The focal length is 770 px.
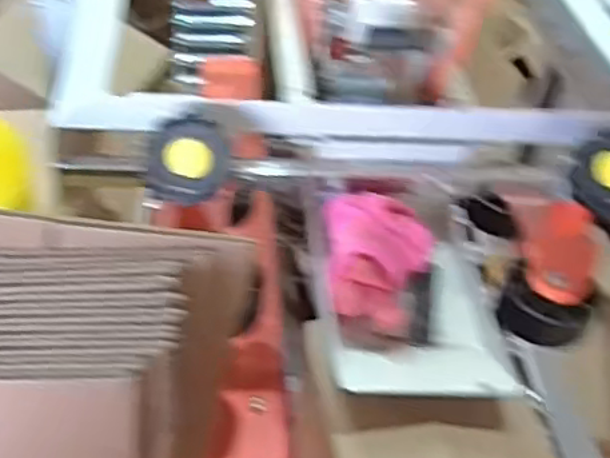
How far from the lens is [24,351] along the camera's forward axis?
1.477 feet

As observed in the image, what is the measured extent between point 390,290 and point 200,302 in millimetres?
141

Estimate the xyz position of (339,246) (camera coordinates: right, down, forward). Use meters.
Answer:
(0.026, 0.013, 0.584)

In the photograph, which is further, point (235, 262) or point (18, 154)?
point (18, 154)

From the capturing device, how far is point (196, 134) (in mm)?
561

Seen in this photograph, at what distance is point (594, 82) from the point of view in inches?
36.92

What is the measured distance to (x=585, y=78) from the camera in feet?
3.12

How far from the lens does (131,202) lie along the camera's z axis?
0.70 meters

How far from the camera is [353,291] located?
56.8cm

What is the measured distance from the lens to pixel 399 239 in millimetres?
591

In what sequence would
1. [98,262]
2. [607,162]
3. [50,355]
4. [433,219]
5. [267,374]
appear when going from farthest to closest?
[267,374], [433,219], [607,162], [98,262], [50,355]

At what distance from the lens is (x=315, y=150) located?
2.036 feet

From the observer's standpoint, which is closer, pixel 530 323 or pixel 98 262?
pixel 98 262

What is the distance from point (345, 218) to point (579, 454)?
454 mm

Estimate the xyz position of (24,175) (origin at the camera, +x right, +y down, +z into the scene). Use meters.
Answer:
(-0.245, -0.047, 0.653)

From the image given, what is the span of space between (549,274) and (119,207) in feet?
1.24

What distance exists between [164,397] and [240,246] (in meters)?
0.12

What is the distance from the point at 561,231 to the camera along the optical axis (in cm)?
66.2

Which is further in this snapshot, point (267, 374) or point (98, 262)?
point (267, 374)

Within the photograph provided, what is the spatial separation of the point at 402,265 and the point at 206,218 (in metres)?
0.17

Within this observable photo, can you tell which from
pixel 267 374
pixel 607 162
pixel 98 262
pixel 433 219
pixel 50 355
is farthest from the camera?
pixel 267 374

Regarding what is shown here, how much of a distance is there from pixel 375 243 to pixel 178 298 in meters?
0.16

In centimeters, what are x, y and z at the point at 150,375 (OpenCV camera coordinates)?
(-9.3, 8.8, 45.5)
